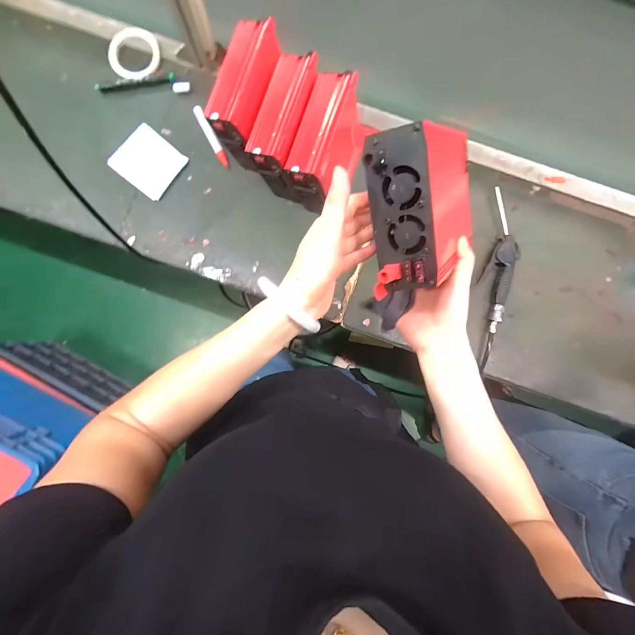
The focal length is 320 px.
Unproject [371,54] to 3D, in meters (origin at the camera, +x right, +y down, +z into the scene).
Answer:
(0.170, -0.820, 0.988)

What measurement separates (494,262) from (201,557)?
637 millimetres

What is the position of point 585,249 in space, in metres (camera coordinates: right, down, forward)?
(0.522, -0.132, 0.617)

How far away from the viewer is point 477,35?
88.5 cm

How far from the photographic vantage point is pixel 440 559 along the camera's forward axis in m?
0.170

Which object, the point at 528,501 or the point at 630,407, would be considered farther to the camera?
the point at 630,407

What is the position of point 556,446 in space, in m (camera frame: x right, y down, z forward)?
(0.471, 0.255, 0.623)

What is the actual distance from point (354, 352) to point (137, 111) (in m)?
1.035

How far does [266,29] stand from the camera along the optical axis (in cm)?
47.6

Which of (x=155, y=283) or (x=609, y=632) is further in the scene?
(x=155, y=283)

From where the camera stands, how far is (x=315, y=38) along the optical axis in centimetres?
96.9

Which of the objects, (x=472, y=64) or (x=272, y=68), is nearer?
(x=272, y=68)

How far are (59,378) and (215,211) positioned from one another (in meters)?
0.882

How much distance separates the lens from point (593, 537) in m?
0.491

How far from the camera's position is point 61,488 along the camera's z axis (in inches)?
7.48

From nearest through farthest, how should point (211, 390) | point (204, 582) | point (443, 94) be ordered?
1. point (204, 582)
2. point (211, 390)
3. point (443, 94)

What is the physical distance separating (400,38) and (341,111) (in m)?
0.735

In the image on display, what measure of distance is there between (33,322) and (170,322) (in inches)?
21.58

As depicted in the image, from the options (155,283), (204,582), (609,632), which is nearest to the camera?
(204,582)

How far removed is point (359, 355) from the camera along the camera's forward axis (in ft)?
4.374

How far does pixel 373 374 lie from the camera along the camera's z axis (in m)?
1.286

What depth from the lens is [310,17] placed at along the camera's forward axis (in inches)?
36.46

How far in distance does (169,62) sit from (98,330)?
102.7cm
